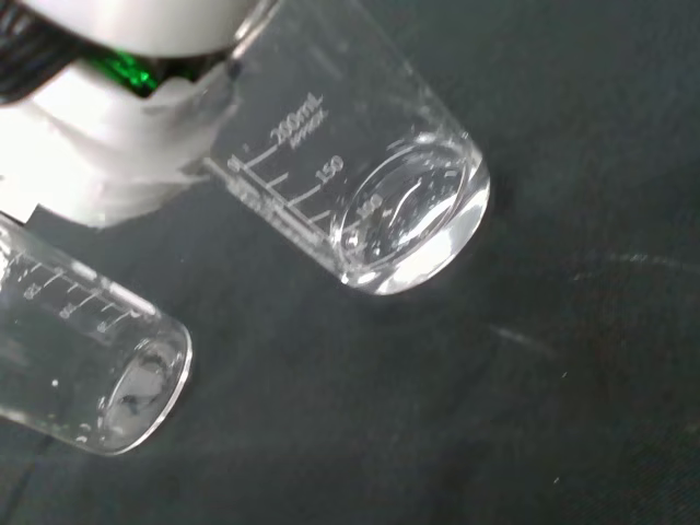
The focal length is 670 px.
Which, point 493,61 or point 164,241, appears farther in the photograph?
point 164,241

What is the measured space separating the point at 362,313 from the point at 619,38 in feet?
0.401

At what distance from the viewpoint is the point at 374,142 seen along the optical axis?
18.4 cm

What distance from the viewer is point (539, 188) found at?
20.3 centimetres

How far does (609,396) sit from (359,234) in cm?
8.3

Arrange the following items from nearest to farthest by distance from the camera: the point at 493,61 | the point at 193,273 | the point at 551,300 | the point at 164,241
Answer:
the point at 551,300, the point at 493,61, the point at 193,273, the point at 164,241

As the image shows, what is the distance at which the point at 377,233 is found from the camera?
20.0 cm

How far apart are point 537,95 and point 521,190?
1.64 inches

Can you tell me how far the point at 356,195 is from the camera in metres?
0.189

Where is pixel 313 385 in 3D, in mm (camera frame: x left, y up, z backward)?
(13, -40, -220)

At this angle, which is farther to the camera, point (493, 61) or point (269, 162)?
point (493, 61)

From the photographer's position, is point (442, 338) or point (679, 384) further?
point (442, 338)

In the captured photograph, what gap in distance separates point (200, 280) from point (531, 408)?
0.191 m

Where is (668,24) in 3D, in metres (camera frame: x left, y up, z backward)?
(-0.097, 0.074, -0.207)

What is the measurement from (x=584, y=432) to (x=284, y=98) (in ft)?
0.348

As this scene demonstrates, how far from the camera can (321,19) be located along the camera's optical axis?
16.3cm

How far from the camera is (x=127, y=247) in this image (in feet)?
1.300

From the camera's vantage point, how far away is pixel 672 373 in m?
0.146

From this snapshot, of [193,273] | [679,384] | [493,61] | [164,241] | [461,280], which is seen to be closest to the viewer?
[679,384]

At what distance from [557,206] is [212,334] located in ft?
0.499

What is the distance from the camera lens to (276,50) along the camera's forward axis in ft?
0.523

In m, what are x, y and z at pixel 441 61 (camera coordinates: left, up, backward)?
(-0.037, 0.085, -0.282)

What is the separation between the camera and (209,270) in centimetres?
31.3
